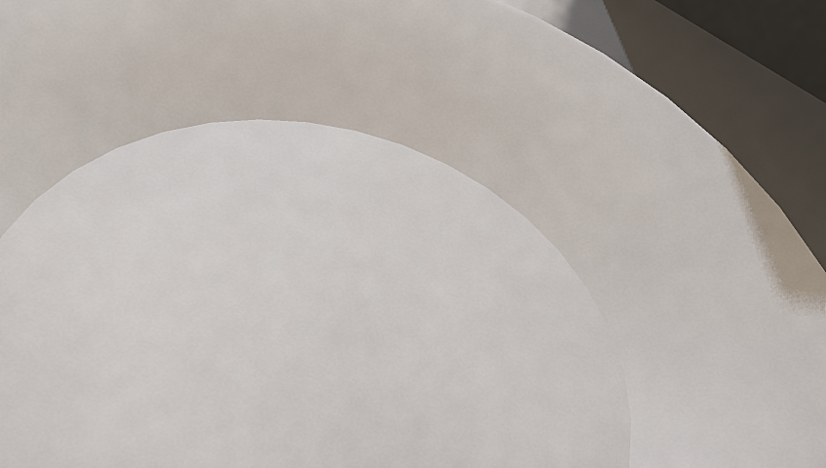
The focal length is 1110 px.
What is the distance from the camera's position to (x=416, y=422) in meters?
0.237

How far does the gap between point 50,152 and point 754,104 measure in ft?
0.701

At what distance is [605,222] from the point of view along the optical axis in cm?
28.6

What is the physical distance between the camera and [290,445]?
226 mm

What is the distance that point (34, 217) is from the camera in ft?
0.818

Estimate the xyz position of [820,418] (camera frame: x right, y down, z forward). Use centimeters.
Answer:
(9.0, 4.1, 24.7)

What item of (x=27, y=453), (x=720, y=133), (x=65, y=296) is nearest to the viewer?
(x=27, y=453)

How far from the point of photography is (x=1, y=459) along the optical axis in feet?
0.688

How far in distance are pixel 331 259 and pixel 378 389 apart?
0.120 feet

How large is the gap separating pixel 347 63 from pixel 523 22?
5.3 centimetres

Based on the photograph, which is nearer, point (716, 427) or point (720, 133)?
point (716, 427)

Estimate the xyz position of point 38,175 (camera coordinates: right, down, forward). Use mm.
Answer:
(-86, -14, 256)

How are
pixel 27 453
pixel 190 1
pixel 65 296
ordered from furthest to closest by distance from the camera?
pixel 190 1, pixel 65 296, pixel 27 453

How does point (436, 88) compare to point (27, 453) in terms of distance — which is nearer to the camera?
point (27, 453)

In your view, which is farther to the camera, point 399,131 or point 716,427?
point 399,131

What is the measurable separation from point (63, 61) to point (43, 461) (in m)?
0.106

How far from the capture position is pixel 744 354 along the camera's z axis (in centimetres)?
26.1

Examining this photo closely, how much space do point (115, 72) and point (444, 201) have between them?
3.48 inches

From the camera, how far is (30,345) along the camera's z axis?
0.227 meters

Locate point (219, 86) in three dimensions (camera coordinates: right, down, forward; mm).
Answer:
(-50, -38, 287)

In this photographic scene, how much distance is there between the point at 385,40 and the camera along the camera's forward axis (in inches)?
12.05

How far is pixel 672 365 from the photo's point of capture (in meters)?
0.260

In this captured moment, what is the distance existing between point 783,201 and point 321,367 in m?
0.156
